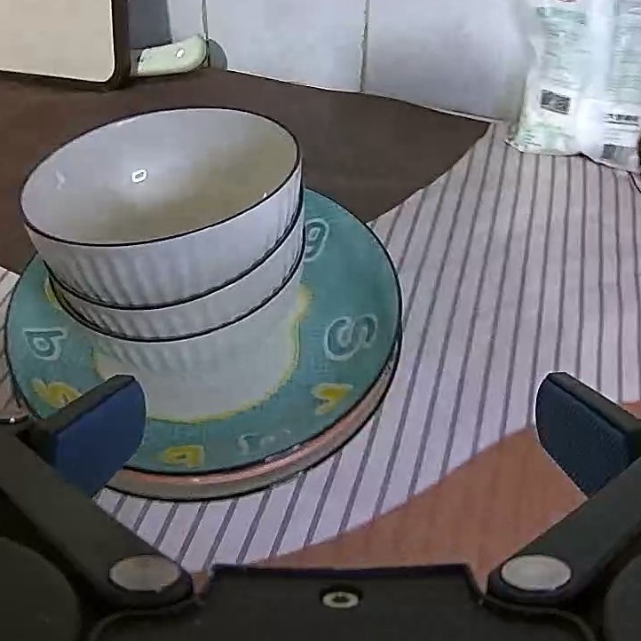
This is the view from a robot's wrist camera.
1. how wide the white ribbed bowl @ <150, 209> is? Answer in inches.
4.6
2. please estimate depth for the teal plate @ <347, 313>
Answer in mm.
345
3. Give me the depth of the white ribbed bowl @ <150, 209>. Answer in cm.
31.4
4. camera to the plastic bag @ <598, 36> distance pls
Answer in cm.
45.7
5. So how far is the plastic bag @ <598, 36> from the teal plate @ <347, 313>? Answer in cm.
29.2
